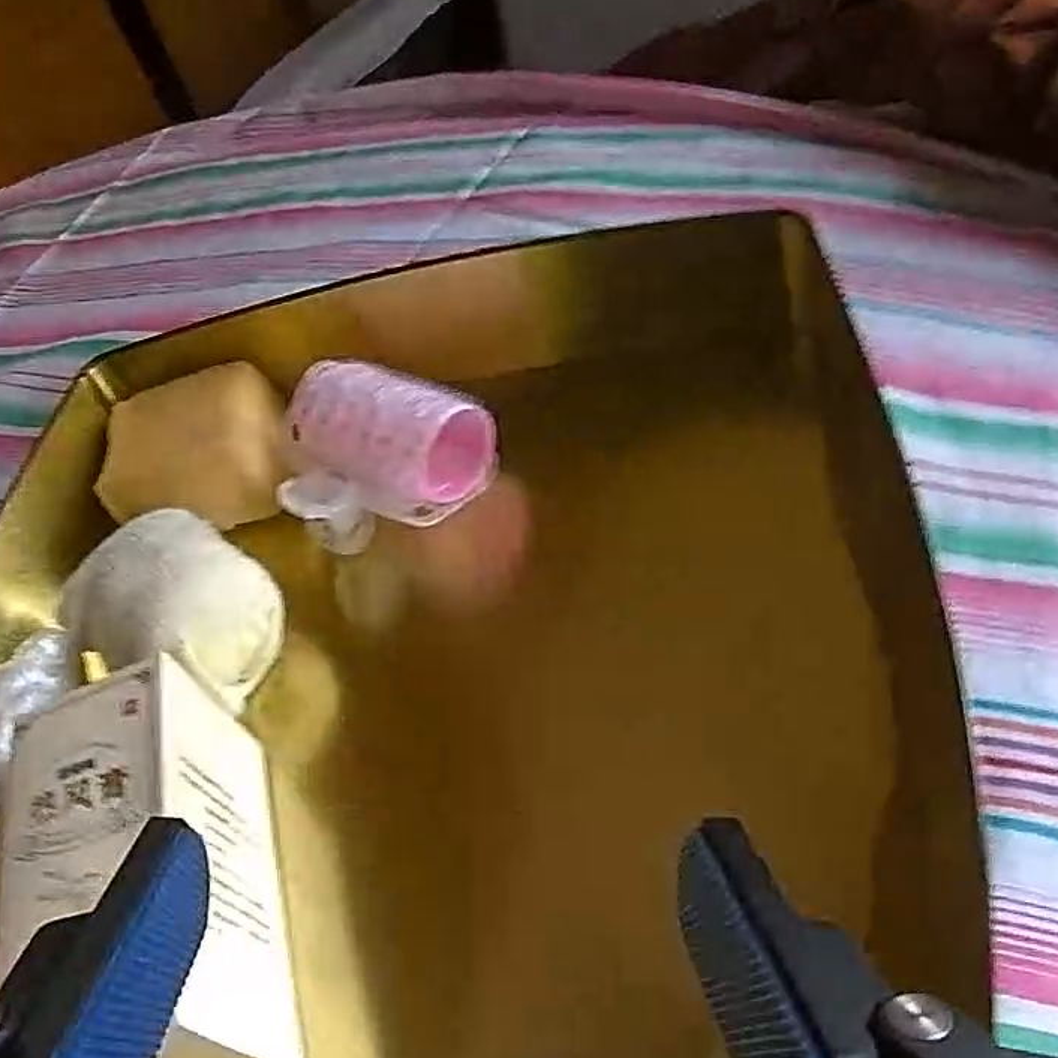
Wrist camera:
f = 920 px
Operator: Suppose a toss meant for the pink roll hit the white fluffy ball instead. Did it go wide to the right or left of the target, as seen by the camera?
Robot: left
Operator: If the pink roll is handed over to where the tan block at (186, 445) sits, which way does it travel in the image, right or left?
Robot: left
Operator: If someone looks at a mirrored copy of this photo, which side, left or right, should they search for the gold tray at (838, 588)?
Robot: left
